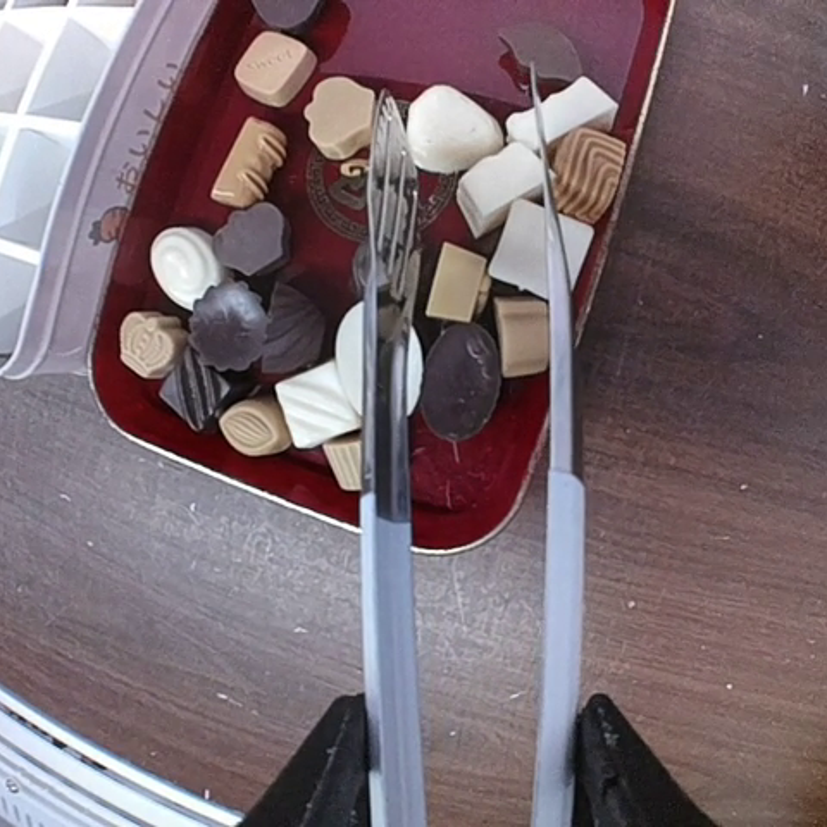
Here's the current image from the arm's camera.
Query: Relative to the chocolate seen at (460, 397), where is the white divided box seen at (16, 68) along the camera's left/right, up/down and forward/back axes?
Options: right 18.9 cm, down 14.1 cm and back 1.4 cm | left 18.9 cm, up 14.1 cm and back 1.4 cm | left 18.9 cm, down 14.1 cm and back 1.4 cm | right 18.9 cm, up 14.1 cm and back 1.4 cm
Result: left 18.9 cm, up 14.1 cm and back 1.4 cm
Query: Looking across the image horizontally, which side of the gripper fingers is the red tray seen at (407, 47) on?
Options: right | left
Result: left
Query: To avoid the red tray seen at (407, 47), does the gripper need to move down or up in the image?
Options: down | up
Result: down
